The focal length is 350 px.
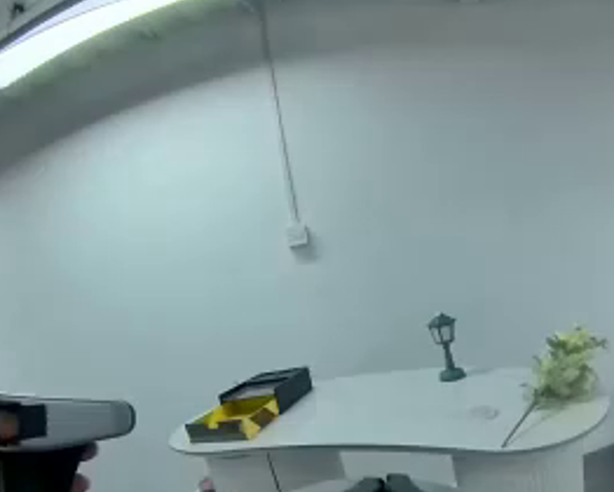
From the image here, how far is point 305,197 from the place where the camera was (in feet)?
5.157

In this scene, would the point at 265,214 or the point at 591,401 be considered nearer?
the point at 591,401

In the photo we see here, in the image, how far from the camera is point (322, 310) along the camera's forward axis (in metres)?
1.488

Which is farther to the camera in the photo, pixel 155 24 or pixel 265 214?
pixel 155 24

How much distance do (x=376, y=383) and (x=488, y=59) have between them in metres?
1.588

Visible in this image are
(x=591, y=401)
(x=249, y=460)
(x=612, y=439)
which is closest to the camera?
(x=591, y=401)

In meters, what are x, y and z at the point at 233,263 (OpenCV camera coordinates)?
(-0.325, 0.073, 1.592)

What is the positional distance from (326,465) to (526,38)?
82.11 inches

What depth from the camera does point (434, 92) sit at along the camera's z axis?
1541 mm

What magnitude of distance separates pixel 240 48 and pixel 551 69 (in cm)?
155.8

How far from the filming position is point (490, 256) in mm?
1383

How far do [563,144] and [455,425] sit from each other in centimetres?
149.9

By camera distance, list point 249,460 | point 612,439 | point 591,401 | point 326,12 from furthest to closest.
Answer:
1. point 326,12
2. point 612,439
3. point 249,460
4. point 591,401

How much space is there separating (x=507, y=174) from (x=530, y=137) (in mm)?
238

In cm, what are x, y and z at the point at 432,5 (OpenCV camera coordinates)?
(57.3, -126.3, 162.1)

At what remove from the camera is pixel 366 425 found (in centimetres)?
71.1

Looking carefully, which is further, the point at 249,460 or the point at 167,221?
the point at 167,221

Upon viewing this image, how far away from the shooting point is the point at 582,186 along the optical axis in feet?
4.428

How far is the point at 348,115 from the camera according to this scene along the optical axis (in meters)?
1.594

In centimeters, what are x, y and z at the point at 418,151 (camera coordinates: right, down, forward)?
(47.4, -43.0, 151.0)

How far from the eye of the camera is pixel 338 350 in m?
1.450

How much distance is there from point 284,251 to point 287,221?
5.21 inches

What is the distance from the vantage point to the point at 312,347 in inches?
57.98
